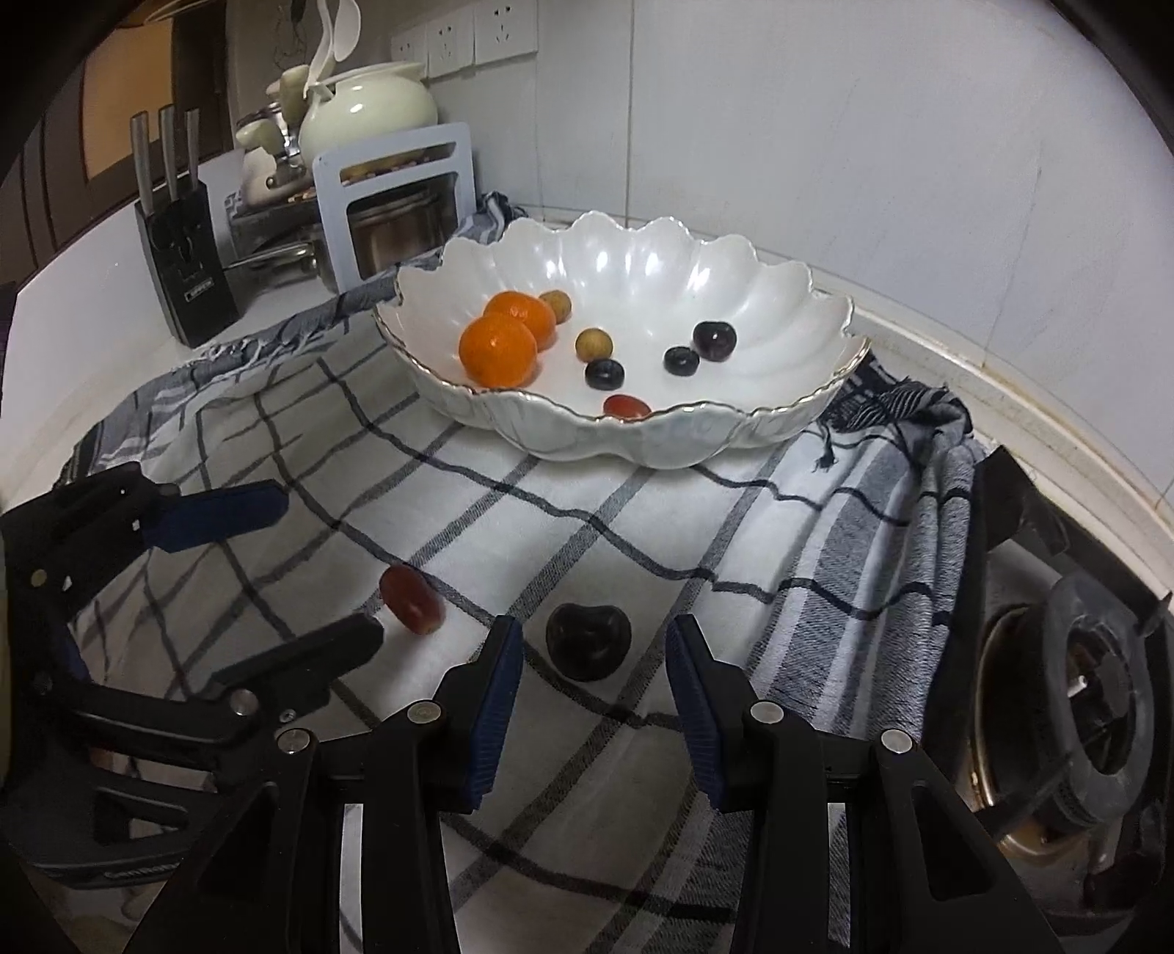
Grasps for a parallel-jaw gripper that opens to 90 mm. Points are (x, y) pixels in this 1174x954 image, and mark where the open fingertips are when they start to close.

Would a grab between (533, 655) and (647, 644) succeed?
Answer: Yes

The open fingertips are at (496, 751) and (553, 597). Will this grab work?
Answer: No

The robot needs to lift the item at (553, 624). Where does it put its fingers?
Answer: [[586, 708], [592, 597]]

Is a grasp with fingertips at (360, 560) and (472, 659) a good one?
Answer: Yes

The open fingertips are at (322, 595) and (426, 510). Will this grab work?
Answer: No

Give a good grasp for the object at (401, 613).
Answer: [[376, 634], [449, 571]]

